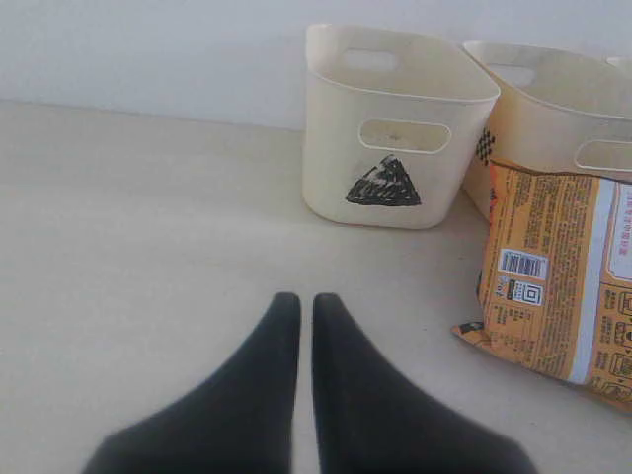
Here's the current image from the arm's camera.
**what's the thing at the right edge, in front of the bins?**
an orange printed bag with a barcode

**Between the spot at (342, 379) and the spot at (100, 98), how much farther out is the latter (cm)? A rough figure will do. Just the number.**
55

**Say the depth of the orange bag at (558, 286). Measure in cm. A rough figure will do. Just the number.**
31

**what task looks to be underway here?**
Probably sorting packages into the bins, though the gripper isn't holding anything yet.

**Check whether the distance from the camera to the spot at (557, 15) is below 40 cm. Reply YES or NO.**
NO.

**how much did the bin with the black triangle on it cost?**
can't tell from the photo

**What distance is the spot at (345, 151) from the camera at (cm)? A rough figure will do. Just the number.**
43

